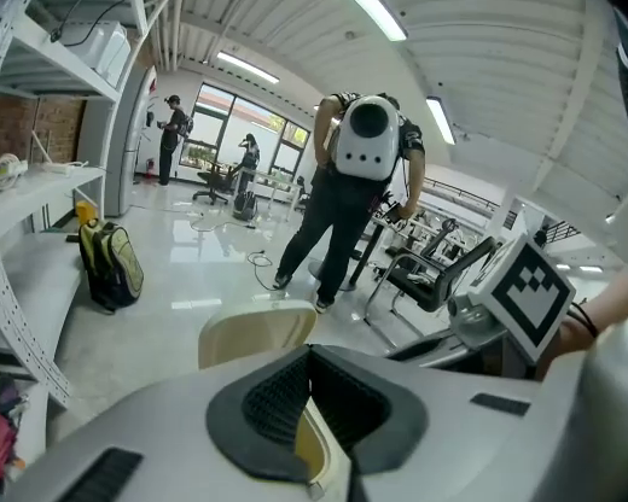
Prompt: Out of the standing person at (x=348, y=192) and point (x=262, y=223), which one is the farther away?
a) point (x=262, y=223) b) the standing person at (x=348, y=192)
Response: a

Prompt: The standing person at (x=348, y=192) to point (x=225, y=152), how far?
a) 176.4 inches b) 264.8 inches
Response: a

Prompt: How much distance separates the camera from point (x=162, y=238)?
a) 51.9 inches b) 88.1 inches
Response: a

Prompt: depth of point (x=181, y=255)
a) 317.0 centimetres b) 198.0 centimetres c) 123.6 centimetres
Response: c

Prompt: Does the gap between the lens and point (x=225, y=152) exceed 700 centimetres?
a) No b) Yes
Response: a

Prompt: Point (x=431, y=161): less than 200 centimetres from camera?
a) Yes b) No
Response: b

